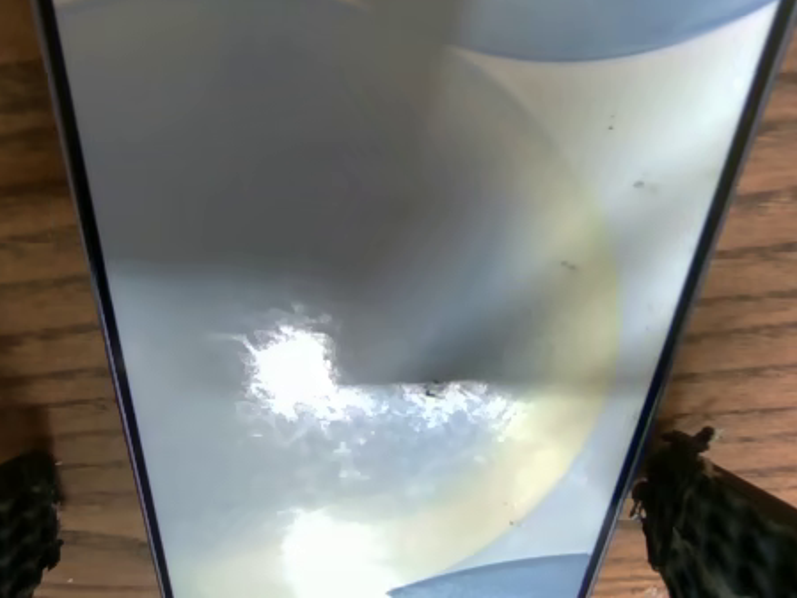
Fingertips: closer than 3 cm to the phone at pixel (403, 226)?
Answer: No.
